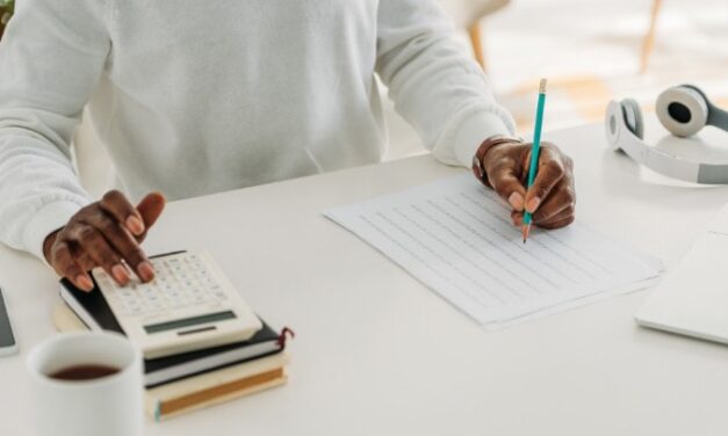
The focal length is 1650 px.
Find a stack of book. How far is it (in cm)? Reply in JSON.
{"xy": [190, 367], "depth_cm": 136.8}
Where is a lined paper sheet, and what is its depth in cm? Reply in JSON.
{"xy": [491, 251], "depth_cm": 166.0}
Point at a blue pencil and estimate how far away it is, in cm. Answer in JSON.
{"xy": [535, 152], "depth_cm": 168.9}
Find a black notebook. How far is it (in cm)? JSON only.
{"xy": [179, 362], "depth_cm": 136.4}
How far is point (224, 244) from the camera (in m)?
1.670
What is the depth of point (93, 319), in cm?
142.7
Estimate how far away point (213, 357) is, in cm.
137.9
